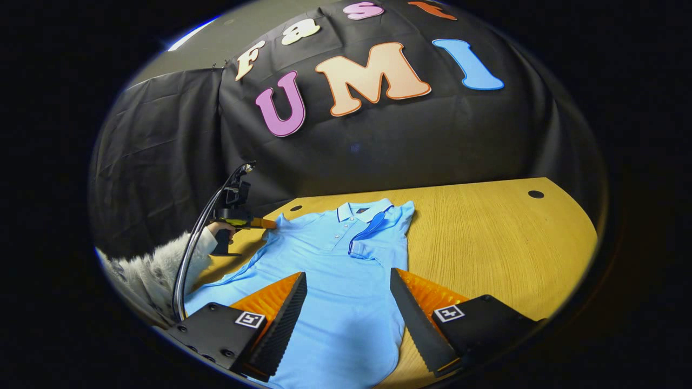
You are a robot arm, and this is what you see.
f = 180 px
The table at (x=486, y=237) has a depth from the camera of 239 mm.
Comparing the shirt at (x=335, y=281) and pixel (x=463, y=212), the smaller distance from the camera belongs to the shirt at (x=335, y=281).
The Euclidean distance from the shirt at (x=335, y=281) to the table at (x=486, y=237) measures 294 mm.
Between pixel (x=313, y=128) and pixel (x=415, y=119), the lens is nearest to pixel (x=415, y=119).
Measured from the camera, pixel (x=366, y=259) is 294 mm away.
Between pixel (x=459, y=219) and pixel (x=344, y=222), the lens is nearest to pixel (x=459, y=219).
